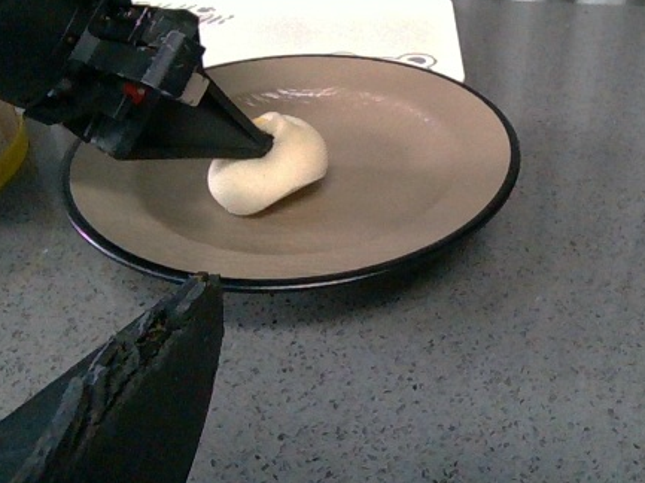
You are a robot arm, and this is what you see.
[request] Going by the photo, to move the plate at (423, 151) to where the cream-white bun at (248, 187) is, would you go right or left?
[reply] left
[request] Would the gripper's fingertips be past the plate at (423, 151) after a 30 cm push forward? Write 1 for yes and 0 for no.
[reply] 1
